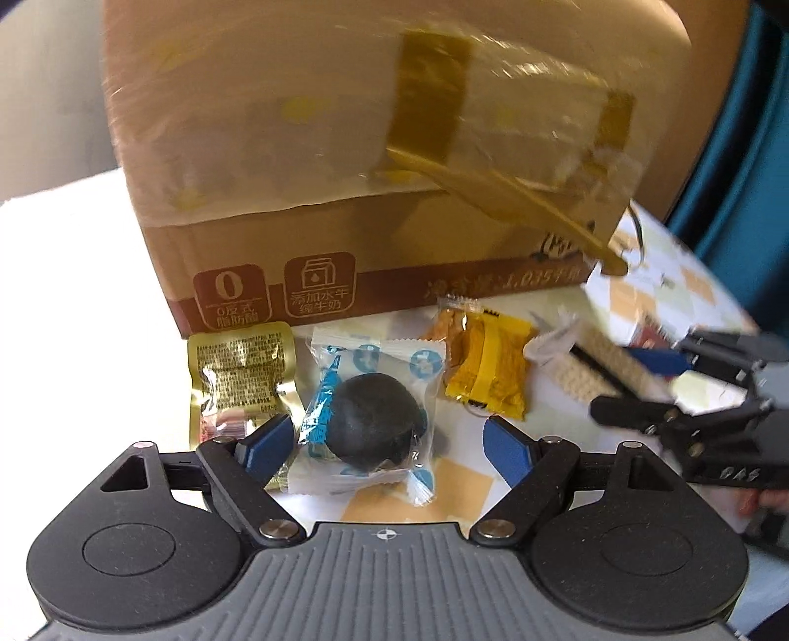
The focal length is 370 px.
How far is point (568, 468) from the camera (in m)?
0.079
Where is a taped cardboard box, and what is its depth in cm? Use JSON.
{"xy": [259, 121], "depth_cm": 11.1}
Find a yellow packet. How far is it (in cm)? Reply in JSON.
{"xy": [242, 373], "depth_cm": 17.6}
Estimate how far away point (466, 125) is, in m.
0.136
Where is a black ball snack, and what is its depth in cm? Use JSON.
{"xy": [376, 419], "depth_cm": 14.1}
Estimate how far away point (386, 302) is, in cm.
21.1
